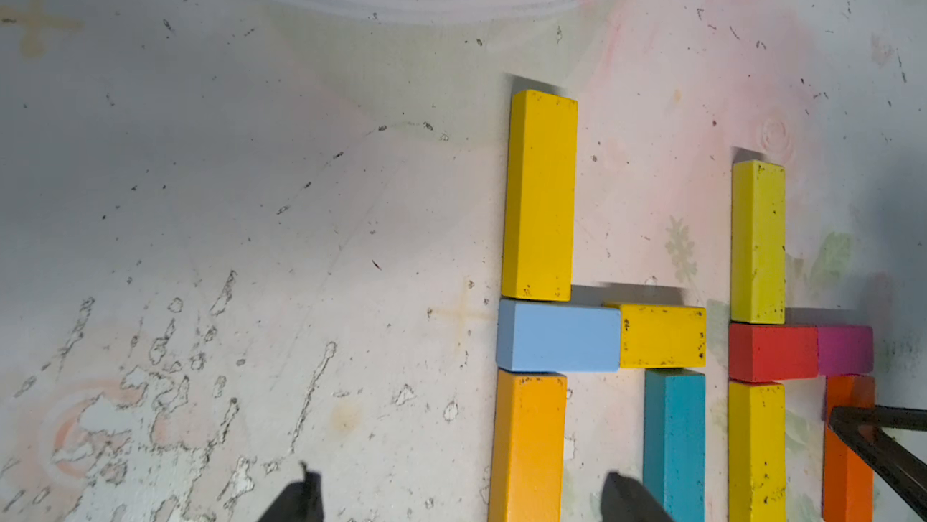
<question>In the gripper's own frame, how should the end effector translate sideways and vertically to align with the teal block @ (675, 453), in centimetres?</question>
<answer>right 10.8 cm and down 12.7 cm</answer>
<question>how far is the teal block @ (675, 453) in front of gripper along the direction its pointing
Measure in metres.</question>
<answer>approx. 0.105 m</answer>
